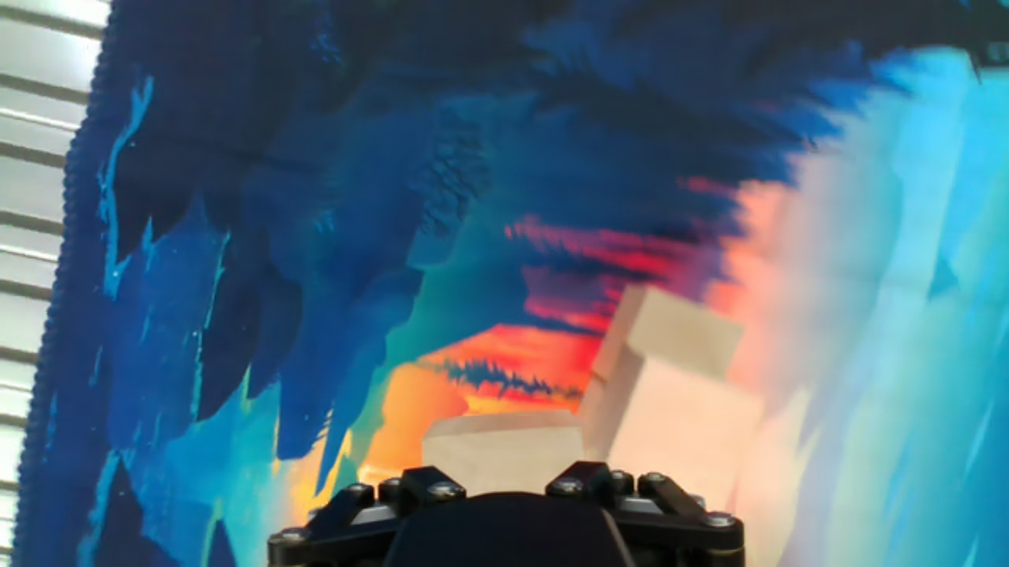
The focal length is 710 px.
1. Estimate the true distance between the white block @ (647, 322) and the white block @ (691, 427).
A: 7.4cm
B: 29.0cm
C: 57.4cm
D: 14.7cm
A
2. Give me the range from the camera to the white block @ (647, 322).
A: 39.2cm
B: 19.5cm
A
